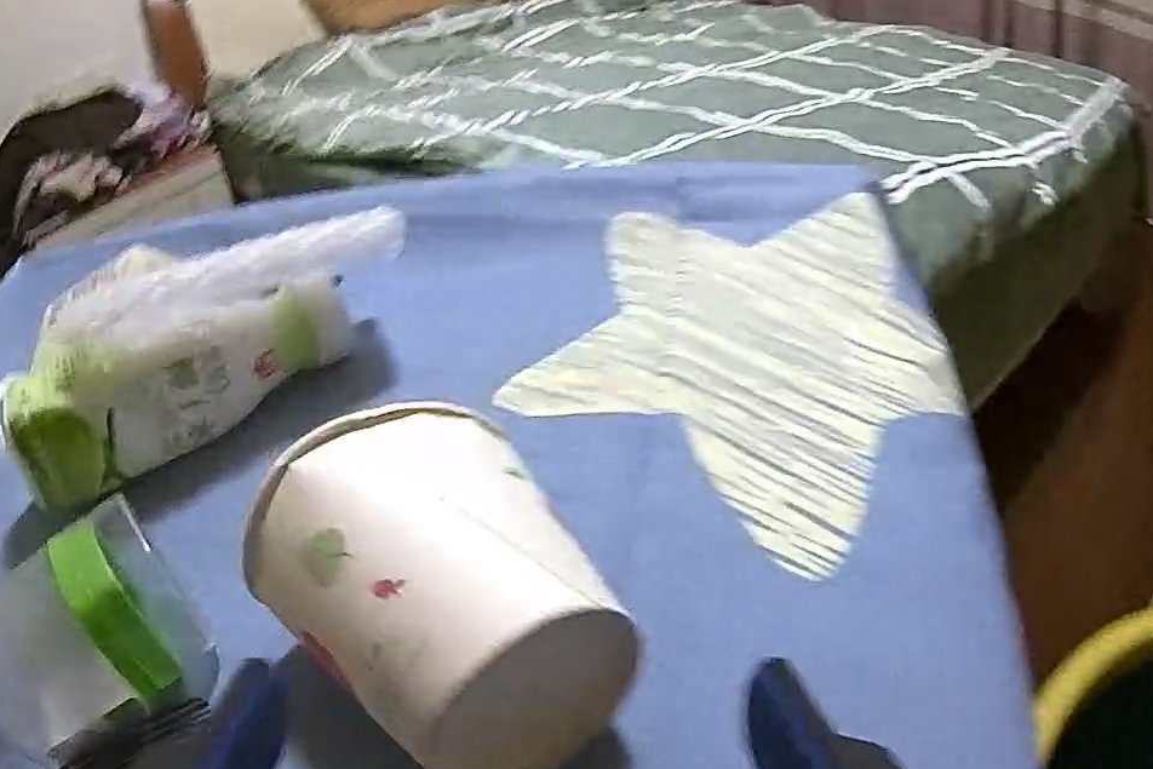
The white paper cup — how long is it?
10.1 cm
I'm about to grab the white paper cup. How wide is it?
6.2 cm
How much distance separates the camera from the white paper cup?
15.7 cm
